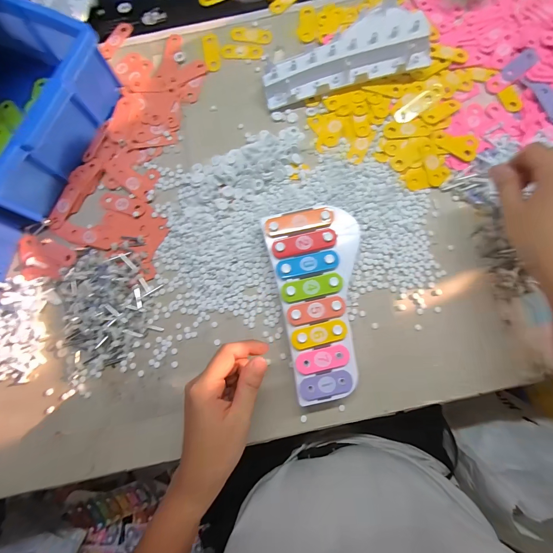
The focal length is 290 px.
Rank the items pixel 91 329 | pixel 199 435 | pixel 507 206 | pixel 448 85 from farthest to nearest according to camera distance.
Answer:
pixel 448 85
pixel 91 329
pixel 507 206
pixel 199 435

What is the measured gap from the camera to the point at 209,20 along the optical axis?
46.0 cm

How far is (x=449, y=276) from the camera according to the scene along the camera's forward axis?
1.235 feet

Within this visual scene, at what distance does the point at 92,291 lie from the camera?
0.37 metres

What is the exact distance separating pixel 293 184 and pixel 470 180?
9.42 inches

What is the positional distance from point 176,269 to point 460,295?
0.37 m

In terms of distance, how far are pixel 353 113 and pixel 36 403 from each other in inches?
22.45

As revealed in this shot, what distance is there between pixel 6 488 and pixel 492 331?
0.60 m

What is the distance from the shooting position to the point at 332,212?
360 mm

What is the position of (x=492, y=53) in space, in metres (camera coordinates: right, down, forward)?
(0.319, -0.329, 0.432)

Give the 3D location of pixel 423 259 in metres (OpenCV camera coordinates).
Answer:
(0.192, -0.023, 0.380)

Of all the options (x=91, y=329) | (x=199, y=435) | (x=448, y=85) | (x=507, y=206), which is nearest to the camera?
(x=199, y=435)

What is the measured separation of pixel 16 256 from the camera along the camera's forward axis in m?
0.41

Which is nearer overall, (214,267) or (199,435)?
(199,435)

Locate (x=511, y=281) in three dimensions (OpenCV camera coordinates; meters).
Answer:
(0.296, 0.006, 0.367)

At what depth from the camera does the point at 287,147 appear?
0.40m

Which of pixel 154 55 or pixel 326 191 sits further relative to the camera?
pixel 154 55

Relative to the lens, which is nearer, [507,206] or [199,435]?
[199,435]

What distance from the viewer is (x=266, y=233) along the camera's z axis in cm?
36.5

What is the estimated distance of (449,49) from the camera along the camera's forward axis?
42.0 cm

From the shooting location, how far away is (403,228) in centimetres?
38.7

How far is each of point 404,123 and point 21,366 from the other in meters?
0.60

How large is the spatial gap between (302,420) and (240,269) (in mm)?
200
